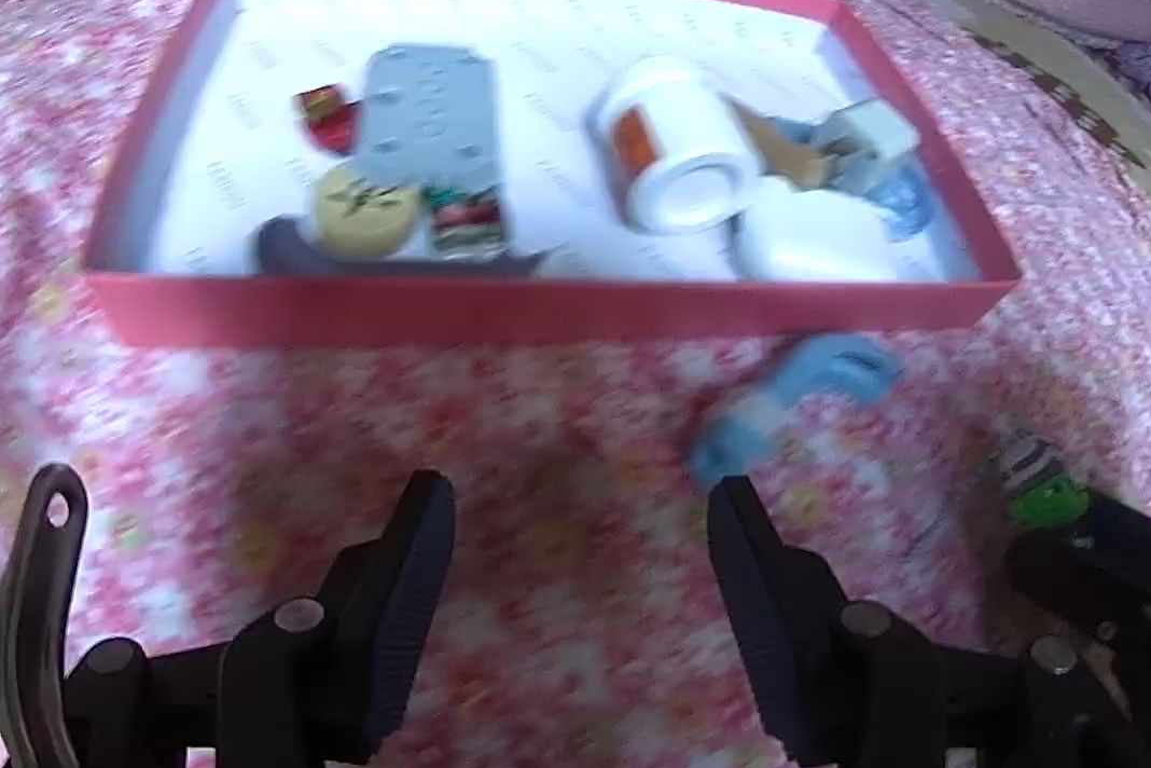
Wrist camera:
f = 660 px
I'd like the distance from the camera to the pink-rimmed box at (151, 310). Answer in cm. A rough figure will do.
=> 13 cm
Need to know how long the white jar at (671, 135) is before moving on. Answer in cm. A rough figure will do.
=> 6 cm
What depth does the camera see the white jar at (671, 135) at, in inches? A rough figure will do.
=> 7 in
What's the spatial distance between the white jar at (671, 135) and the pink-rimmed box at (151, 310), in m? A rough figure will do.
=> 0.14 m
